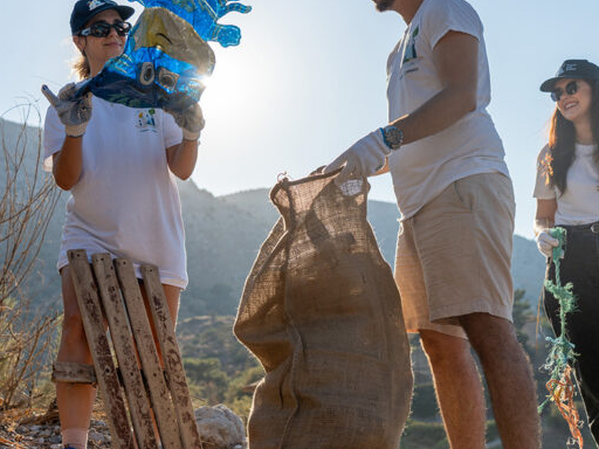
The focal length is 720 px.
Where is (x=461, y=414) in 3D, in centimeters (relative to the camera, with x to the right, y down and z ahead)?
(51, 60, 229)

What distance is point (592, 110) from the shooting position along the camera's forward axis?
3.22 metres

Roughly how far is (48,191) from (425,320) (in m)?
2.34

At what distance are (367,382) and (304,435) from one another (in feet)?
0.71

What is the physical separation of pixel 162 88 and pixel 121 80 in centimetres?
13

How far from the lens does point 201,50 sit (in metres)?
2.23

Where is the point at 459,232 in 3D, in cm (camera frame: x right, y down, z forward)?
(48, 2, 214)

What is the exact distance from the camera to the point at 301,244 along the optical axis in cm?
213

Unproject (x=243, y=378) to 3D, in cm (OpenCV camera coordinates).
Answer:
(-145, 401, 1878)

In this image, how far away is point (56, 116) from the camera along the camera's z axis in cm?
245

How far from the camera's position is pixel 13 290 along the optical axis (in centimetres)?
419

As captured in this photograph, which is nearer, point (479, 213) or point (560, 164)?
point (479, 213)

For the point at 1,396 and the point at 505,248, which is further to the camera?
the point at 1,396

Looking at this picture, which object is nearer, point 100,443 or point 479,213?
point 479,213

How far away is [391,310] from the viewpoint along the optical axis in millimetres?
2040

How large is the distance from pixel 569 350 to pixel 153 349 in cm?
171

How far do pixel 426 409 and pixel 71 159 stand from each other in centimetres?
2414

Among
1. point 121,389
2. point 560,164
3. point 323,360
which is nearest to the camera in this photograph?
point 323,360

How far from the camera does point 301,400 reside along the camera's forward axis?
1943 millimetres

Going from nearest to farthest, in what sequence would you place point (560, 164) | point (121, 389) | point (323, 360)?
point (323, 360)
point (121, 389)
point (560, 164)

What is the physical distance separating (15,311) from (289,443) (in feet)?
9.52

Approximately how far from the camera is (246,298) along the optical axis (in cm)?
215

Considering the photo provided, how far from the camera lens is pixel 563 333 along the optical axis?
3.00m
